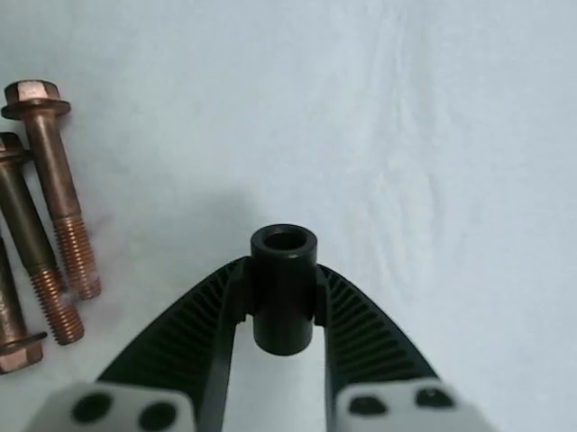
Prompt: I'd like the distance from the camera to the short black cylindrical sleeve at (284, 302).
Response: Approx. 123 millimetres.

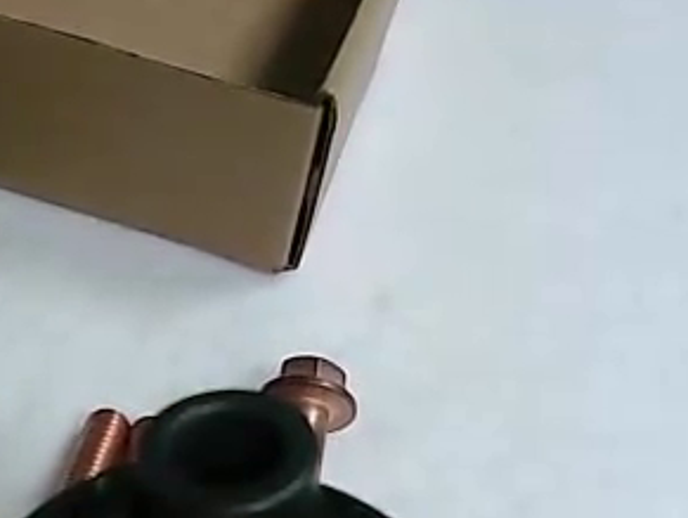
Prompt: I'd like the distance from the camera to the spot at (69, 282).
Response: Approx. 249 millimetres.

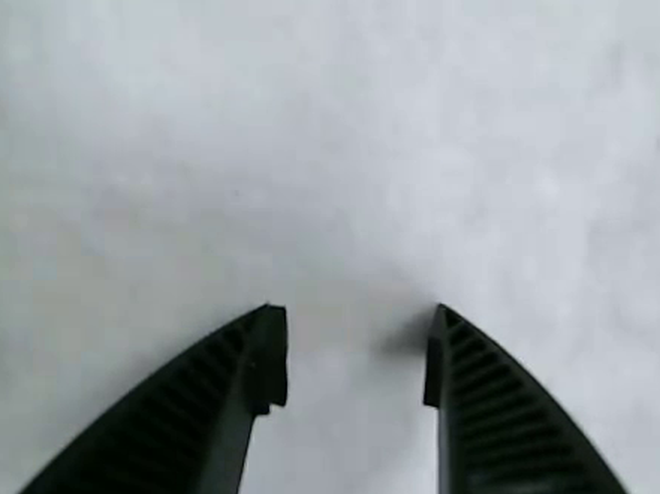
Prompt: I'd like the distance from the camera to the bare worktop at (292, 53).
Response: Approx. 115 millimetres.

